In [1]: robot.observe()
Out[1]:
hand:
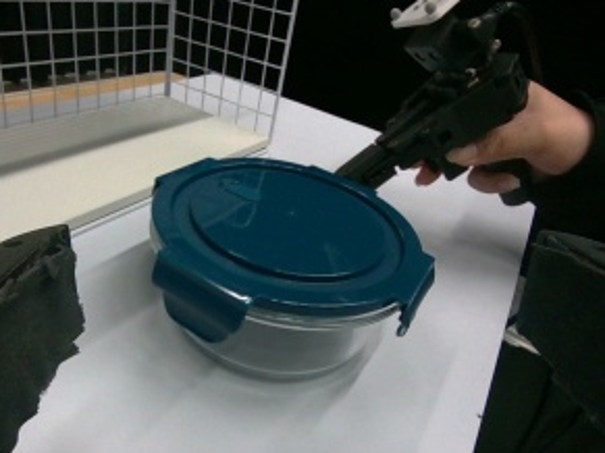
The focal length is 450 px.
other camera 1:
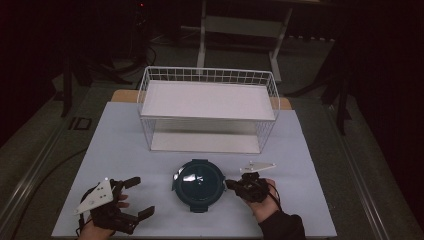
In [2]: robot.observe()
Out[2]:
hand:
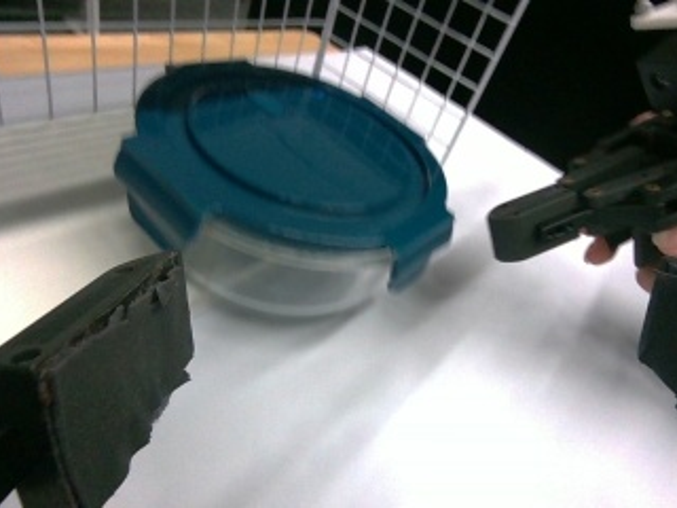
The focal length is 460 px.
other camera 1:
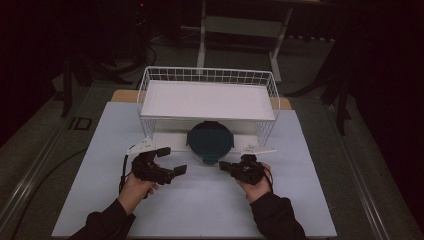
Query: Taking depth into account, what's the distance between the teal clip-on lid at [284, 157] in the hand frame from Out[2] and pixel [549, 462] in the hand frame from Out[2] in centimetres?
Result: 20.1 cm
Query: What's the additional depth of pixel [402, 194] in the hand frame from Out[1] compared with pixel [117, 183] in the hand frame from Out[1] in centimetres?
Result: 13.5 cm
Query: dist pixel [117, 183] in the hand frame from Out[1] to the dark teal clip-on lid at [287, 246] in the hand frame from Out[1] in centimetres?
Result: 18.9 cm
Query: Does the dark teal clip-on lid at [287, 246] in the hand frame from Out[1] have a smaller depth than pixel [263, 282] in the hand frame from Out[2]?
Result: no
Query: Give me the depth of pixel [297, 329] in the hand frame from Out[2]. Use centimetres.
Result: 24.4 cm
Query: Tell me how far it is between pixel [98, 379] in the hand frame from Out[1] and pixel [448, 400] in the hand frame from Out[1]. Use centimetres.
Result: 18.4 cm
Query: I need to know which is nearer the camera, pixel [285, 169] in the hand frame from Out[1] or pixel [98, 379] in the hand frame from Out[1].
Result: pixel [98, 379] in the hand frame from Out[1]
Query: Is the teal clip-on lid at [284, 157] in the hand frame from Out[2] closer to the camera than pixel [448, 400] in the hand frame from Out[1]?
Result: yes
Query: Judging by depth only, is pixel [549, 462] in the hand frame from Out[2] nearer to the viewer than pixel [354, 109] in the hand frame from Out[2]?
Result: yes
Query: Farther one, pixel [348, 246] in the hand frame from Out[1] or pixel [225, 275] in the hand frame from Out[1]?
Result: pixel [348, 246] in the hand frame from Out[1]
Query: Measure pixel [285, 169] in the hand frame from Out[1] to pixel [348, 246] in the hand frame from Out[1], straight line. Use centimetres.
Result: 8.5 cm
